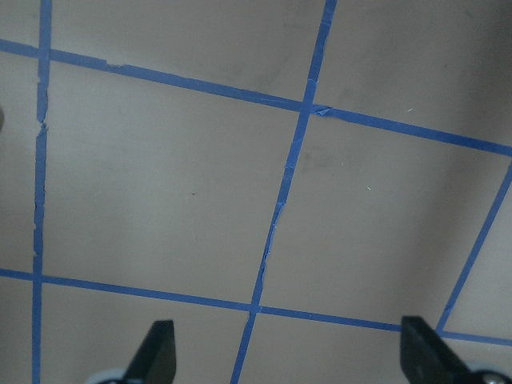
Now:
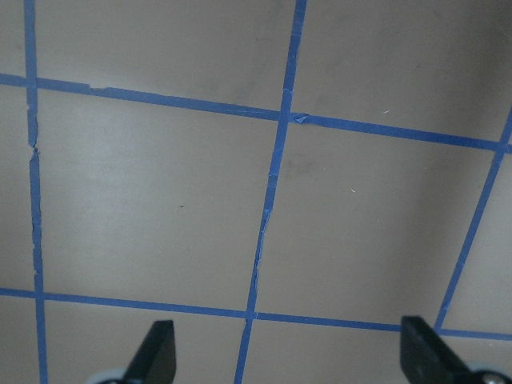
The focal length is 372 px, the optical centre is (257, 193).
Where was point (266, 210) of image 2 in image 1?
[279, 203]
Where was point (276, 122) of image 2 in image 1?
[297, 113]
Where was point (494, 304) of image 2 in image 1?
[496, 309]
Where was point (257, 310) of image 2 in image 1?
[261, 304]
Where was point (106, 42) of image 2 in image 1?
[126, 17]
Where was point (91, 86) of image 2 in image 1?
[107, 62]
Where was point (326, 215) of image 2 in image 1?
[339, 211]
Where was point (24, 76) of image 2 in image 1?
[37, 46]
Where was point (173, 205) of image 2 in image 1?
[184, 192]
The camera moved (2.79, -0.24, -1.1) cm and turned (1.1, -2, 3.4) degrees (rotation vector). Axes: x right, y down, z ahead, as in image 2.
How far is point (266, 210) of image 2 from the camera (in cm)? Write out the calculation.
In image 1: (279, 203)
Lens distortion: small
Without the rotation = (279, 203) rotated by (-1.1, 2, -3.4) degrees = (293, 208)
Disparity in x = 293 − 266 = 27 px
Pixels from centre = 293 − 257 = 36 px
Depth = (focal length × move right − pixels from centre × move ahead) ÷ disparity = (372 × 2.79 − 36 × (-1.1)) ÷ 27 = (1037.88 − (-39.6)) ÷ 27 = 1077.48 ÷ 27 = 39.9 cm
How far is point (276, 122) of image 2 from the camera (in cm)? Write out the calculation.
In image 1: (297, 113)
Lens distortion: small
Without the rotation = (297, 113) rotated by (-1.1, 2, -3.4) degrees = (305, 118)
Disparity in x = 305 − 276 = 29 px
Pixels from centre = 305 − 257 = 48 px
Depth = (focal length × move right − pixels from centre × move ahead) ÷ disparity = (372 × 2.79 − 48 × (-1.1)) ÷ 29 = (1037.88 − (-52.8)) ÷ 29 = 1090.68 ÷ 29 = 37.6 cm
